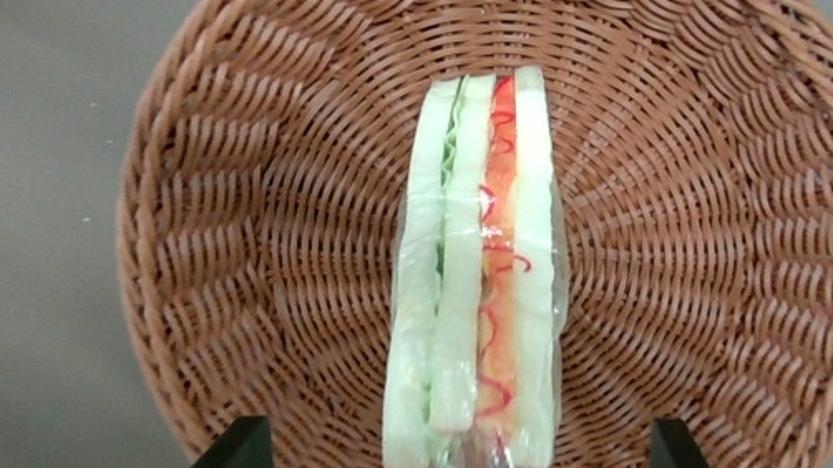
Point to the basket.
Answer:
(725, 117)
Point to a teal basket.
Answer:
not in the image
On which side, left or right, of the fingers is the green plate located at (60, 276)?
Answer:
not in this picture
